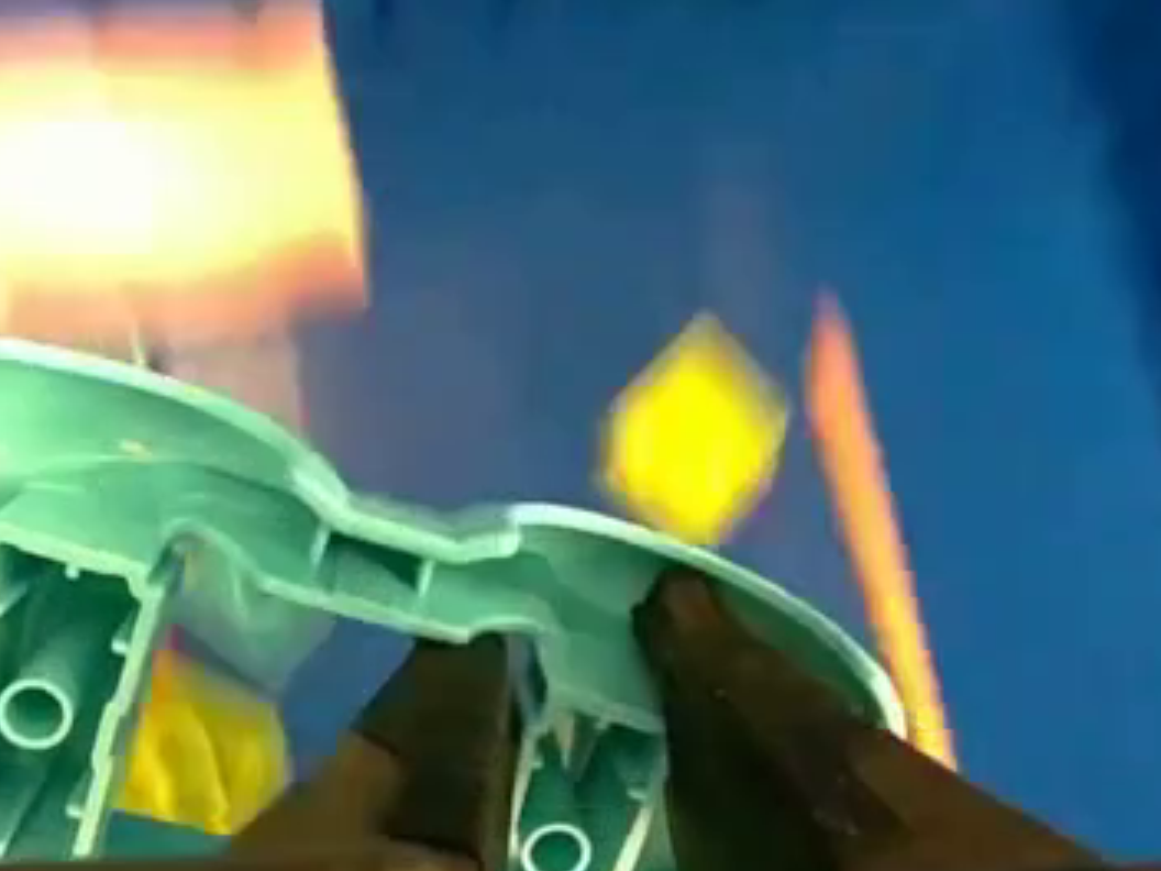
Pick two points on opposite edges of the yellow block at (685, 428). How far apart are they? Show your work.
Actual span ≈ 4.4 cm
Opposite edges: (636, 379), (757, 500)
Span in pixels = sqrt((757 - 636)^2 + (500 - 379)^2) = 171 px
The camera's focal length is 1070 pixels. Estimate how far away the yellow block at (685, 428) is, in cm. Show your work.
Distance from the camera = focal length * actual span / span in pixels = 1070 * 4.4 / 171 = 27.5 cm
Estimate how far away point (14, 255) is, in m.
0.249
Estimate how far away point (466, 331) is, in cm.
26.3
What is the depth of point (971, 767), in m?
0.275
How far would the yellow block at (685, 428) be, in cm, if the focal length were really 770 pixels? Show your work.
Distance from the camera = focal length * actual span / span in pixels = 770 * 4.4 / 171 = 19.8 cm
